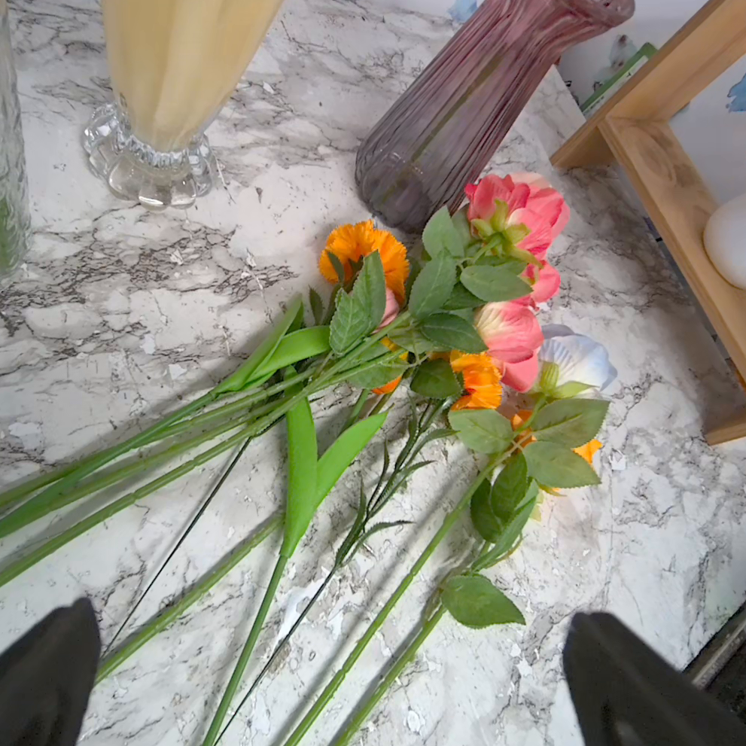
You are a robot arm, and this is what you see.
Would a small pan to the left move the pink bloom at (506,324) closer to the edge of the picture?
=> Yes.
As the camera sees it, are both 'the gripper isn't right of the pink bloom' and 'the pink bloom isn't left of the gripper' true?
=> Yes.
